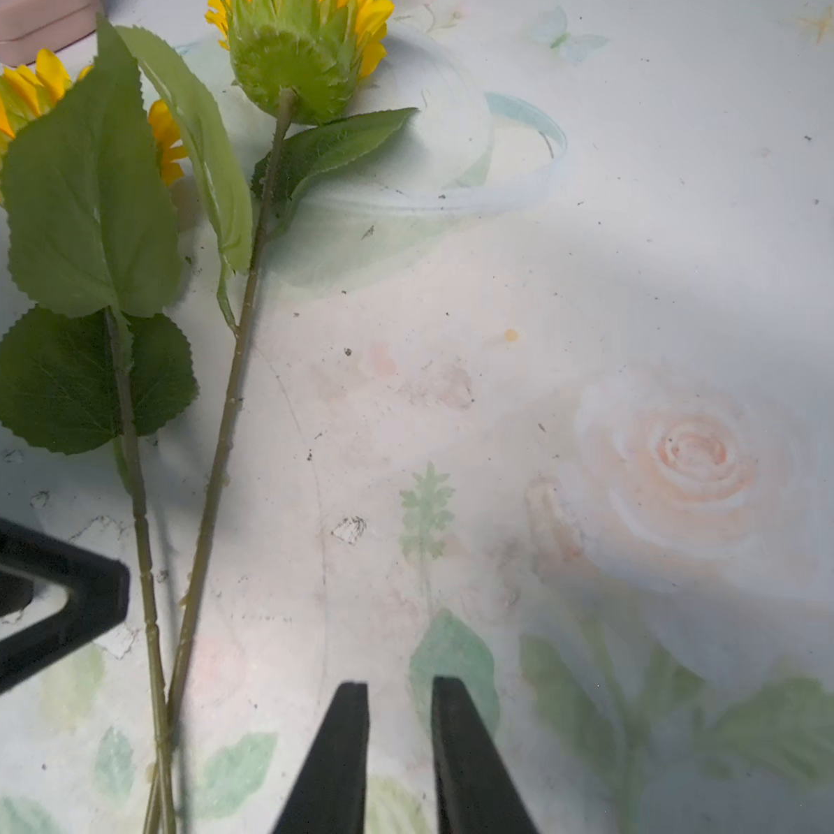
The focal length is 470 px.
To face the sunflower at column 304, row 43 head-on, the hand should translate 0.039 m left and 0.138 m up.
Looking down the gripper's axis, the fingertips are behind the sunflower at column 304, row 43 by 0.193 m.
